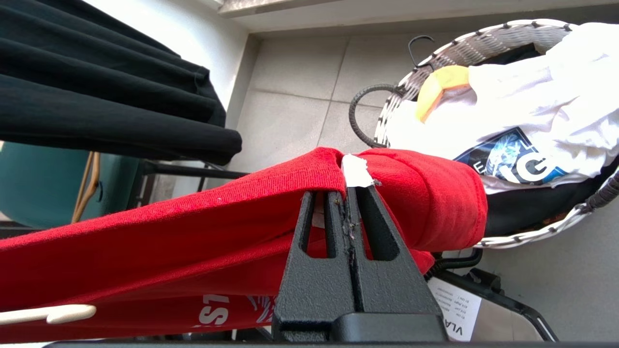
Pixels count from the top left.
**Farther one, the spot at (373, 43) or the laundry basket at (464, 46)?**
The spot at (373, 43)

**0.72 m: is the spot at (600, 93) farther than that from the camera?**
No

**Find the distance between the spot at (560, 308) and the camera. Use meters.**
0.641 m

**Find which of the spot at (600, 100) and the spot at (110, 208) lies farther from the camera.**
The spot at (110, 208)

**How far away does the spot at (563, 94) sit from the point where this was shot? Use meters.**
0.409 m

